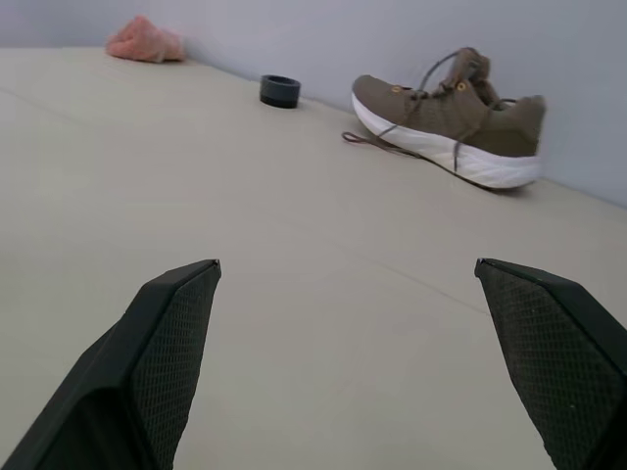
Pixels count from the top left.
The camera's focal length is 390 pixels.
Estimate, in the real 3D scene, the distance from the surface at <142, 425> to the surface at <383, 106>. Answer in a sentence.
Between the surface at <142, 425> and the surface at <383, 106>, the distance is 50.7 cm.
Please report the distance between the lens and the surface at <177, 275>. Answer in a sentence.
The range from the camera to the surface at <177, 275> is 8.4 cm.
how far is the surface at <537, 313> from the surface at <177, 275> in real life
Answer in a sentence.
distance from the surface at <177, 275> to the surface at <537, 313> is roughly 7.5 cm
So how far away from us is the surface at <532, 306> in this picture? Answer in a sentence.
The depth at the surface at <532, 306> is 7.8 cm.
Depth of the surface at <124, 346> from the viewer? Answer in a sentence.
Along the camera's viewing axis, the surface at <124, 346> is 6.2 cm out.
Which of the two, the surface at <178, 369> or the surface at <383, 106>, is further from the camera? Answer in a sentence.
Between the surface at <178, 369> and the surface at <383, 106>, the greater distance from the camera belongs to the surface at <383, 106>.
